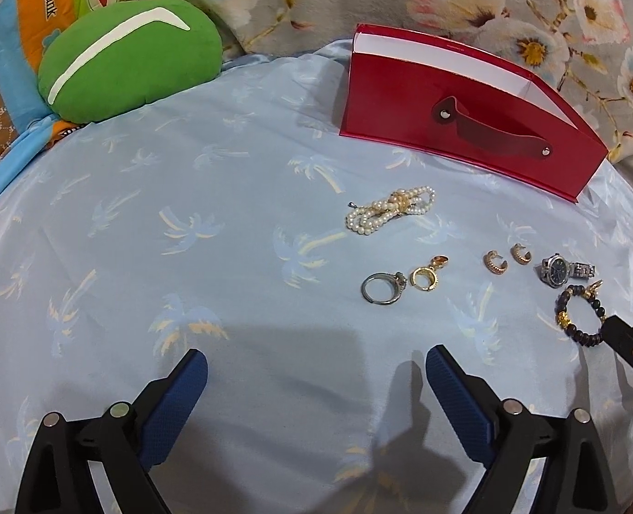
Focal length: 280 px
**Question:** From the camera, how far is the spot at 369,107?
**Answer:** 24.2 cm

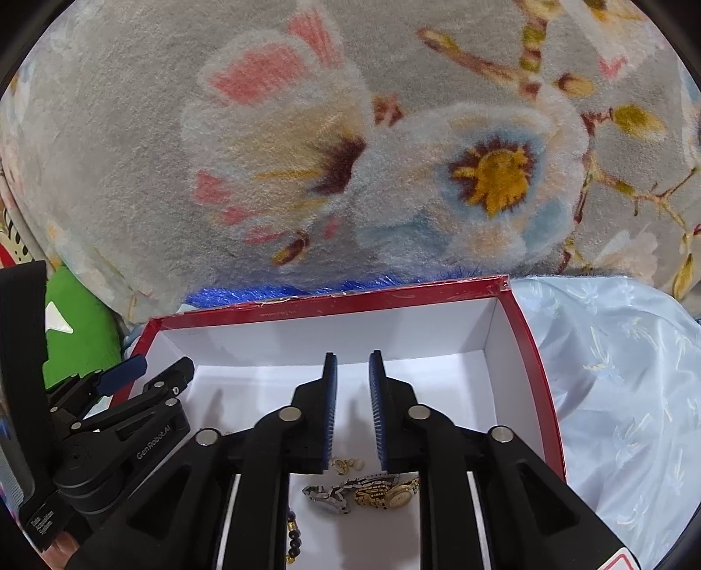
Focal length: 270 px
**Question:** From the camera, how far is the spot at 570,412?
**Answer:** 14.7 cm

